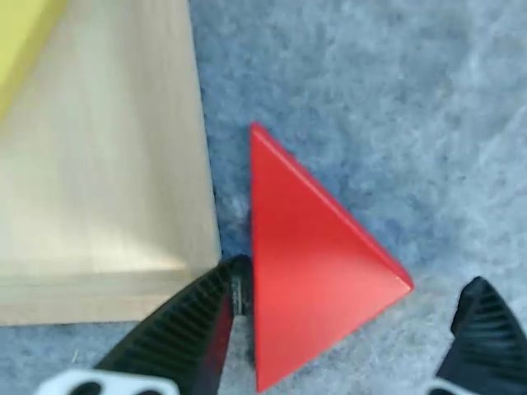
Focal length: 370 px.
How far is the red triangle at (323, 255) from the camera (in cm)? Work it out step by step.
Actual size ≈ 3.9 cm
Endpoints: (253, 257), (387, 254)
Size in pixels = sqrt((387 - 253)^2 + (257 - 254)^2) = 134 px
Depth = focal length * actual size / size in pixels = 370 * 3.9 / 134 = 10.8 cm
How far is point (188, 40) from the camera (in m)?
0.09
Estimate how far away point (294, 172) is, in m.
0.10
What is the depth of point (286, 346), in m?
0.12
